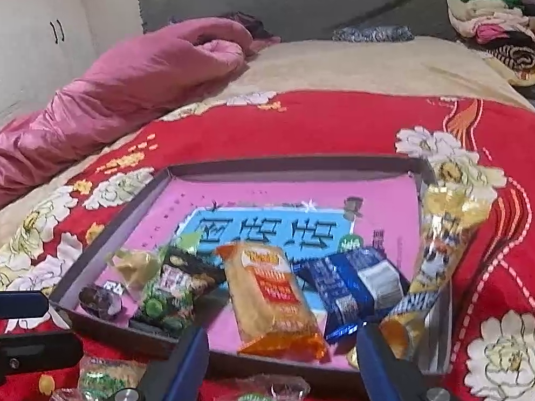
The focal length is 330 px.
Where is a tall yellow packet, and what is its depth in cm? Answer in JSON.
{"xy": [275, 318], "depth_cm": 17.8}
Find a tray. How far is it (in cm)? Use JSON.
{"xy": [316, 184], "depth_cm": 33.5}
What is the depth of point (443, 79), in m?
0.68
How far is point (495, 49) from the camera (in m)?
1.07
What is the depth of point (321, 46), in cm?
134.7
